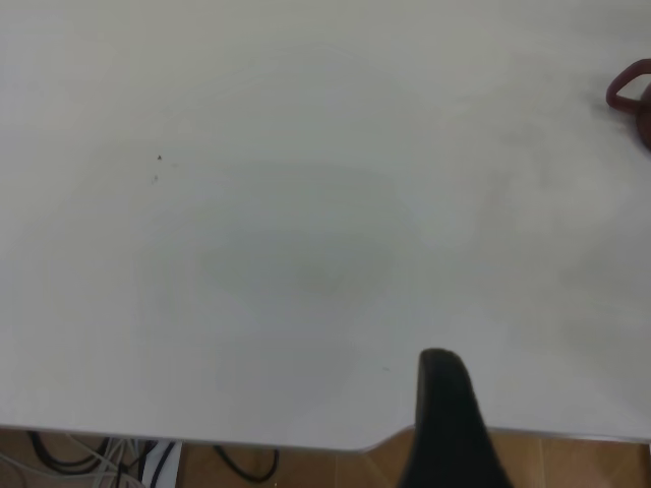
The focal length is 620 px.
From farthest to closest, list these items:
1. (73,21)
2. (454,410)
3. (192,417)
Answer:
(73,21)
(192,417)
(454,410)

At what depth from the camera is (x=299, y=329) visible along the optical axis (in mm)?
473

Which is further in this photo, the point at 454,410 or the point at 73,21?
the point at 73,21

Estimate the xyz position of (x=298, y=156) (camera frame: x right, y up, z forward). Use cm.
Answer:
(-2.9, 8.2, 53.2)

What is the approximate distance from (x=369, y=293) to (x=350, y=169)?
0.370ft

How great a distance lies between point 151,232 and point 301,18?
0.25 meters

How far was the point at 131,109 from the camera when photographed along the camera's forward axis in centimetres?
53.5

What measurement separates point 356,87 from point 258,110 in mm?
92

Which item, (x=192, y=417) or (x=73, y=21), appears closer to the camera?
(x=192, y=417)

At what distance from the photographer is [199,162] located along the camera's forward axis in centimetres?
52.1

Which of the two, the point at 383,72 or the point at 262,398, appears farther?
the point at 383,72

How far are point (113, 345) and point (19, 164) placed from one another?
0.17m

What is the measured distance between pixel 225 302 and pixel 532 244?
10.03 inches

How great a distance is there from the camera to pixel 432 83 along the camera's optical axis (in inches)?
22.61

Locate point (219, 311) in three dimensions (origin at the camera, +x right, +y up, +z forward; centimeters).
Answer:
(-8.6, -4.6, 47.3)

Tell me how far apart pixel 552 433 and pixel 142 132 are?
402mm

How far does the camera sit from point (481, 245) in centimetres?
51.4

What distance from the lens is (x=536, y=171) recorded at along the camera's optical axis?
54.5 centimetres

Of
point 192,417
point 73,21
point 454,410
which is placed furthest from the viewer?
point 73,21

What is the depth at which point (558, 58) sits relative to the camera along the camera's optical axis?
59.5 cm

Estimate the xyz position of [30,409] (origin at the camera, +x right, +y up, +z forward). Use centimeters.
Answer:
(-21.0, -11.0, 43.7)

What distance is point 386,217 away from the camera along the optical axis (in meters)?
0.52

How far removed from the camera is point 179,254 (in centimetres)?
48.8
